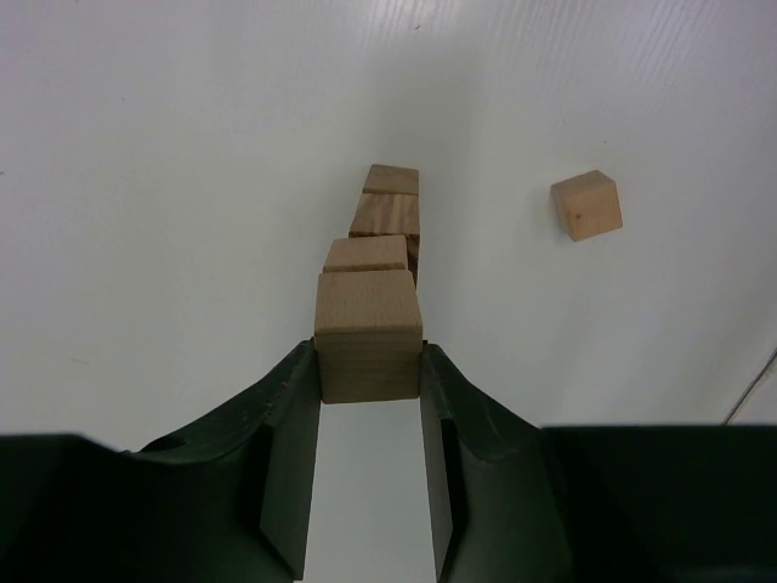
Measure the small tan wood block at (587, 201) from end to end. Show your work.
Physical size ≈ 3.8 cm
Opposite edges: (579, 175), (598, 233)
Size in pixels = sqrt((598 - 579)^2 + (233 - 175)^2) = 61 px
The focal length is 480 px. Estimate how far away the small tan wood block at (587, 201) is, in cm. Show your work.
Depth = focal length * physical size / size in pixels = 480 * 3.8 / 61 = 29.9 cm
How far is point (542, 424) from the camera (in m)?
0.39
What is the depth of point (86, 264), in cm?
33.9
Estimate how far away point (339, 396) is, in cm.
14.9
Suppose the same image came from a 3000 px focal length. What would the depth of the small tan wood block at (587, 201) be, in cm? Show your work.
Depth = focal length * physical size / size in pixels = 3000 * 3.8 / 61 = 186.9 cm
